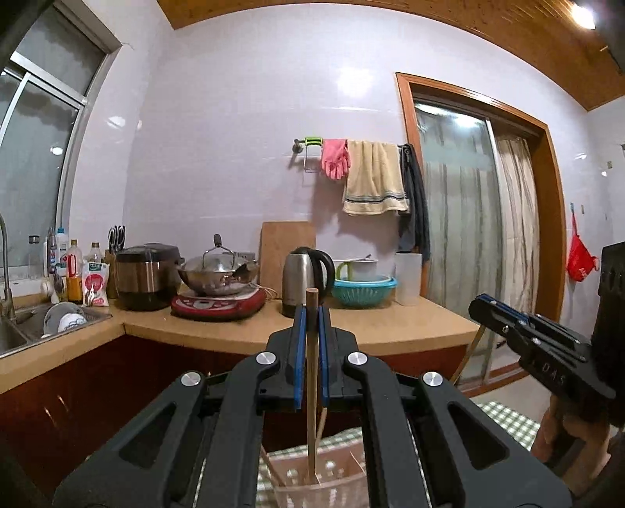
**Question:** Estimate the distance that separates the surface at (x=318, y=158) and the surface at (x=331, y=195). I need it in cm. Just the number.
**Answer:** 19.6

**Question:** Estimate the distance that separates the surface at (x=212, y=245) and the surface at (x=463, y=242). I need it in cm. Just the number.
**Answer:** 155.4

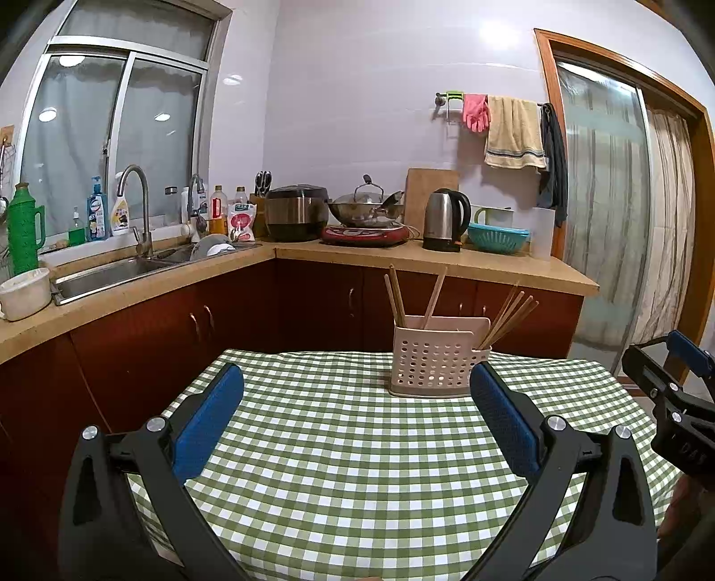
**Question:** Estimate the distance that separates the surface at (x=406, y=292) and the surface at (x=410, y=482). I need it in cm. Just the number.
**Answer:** 61.7

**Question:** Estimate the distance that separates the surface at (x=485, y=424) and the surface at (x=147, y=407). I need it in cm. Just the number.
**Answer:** 79.9

